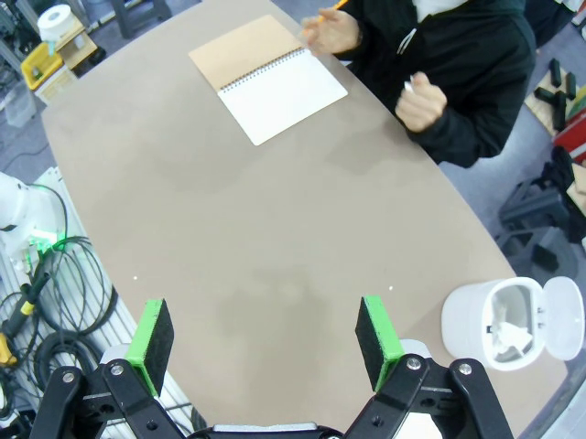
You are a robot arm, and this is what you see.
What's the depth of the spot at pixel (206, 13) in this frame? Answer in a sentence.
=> The distance from the camera to the spot at pixel (206, 13) is 64.6 cm.
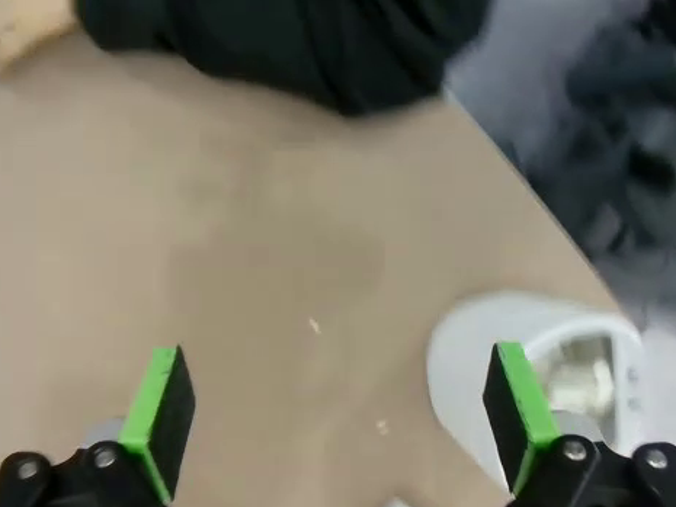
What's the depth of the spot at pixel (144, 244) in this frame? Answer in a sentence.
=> The distance from the camera to the spot at pixel (144, 244) is 39.5 cm.
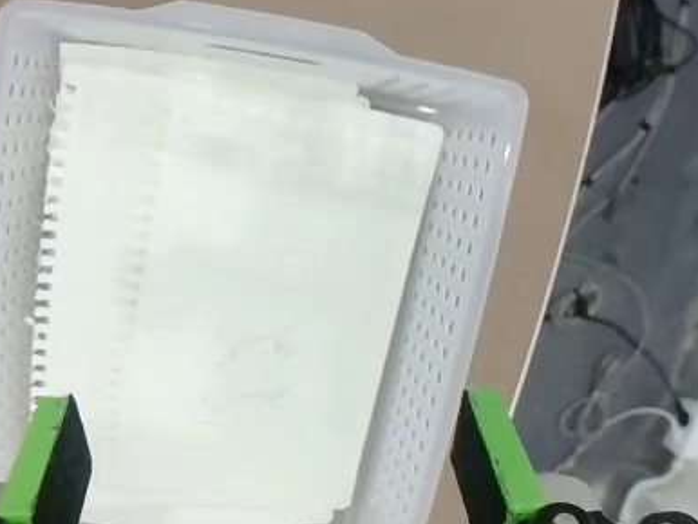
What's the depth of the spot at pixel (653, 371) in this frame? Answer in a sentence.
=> The distance from the camera to the spot at pixel (653, 371) is 140.7 cm.
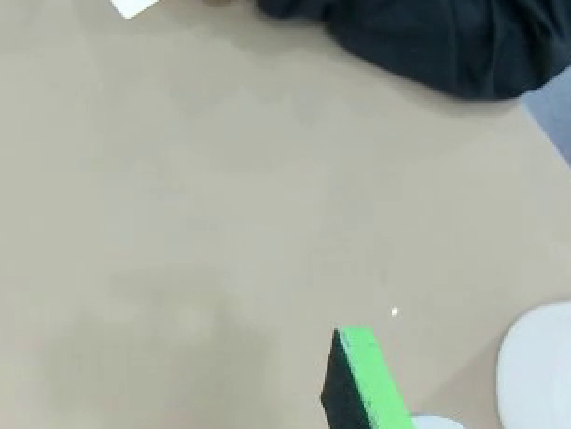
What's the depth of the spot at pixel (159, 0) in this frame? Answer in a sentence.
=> The distance from the camera to the spot at pixel (159, 0) is 56.0 cm.
